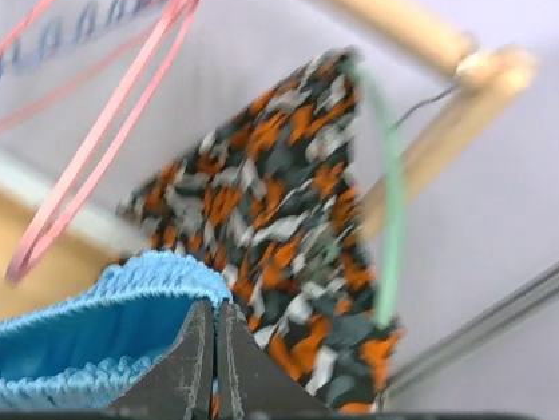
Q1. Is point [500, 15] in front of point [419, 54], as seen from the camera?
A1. Nope.

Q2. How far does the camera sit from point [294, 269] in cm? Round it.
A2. 42 cm.

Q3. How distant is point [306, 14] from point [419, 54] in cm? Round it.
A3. 29 cm.

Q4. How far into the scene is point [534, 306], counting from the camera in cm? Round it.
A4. 74 cm.

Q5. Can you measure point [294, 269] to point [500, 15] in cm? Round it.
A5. 36 cm.

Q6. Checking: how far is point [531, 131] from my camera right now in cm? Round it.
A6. 64 cm.

